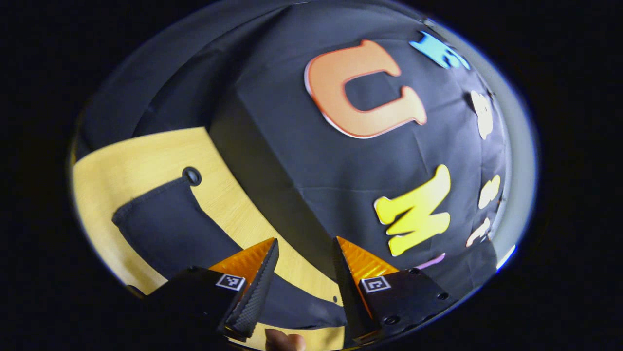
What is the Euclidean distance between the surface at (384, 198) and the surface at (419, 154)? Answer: It comes to 17.1 cm.
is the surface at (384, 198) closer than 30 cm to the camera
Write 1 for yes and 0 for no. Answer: 0
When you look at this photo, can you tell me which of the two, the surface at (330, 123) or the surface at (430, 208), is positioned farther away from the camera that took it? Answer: The surface at (430, 208), I'd say.
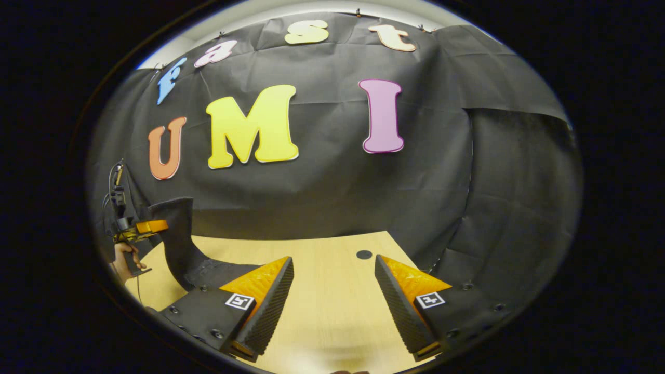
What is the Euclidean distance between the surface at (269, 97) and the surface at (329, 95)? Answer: It comes to 23.1 cm.
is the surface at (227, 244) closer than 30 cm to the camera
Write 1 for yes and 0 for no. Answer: 0
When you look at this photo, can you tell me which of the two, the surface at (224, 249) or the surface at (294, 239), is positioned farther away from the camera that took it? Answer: The surface at (294, 239), I'd say.
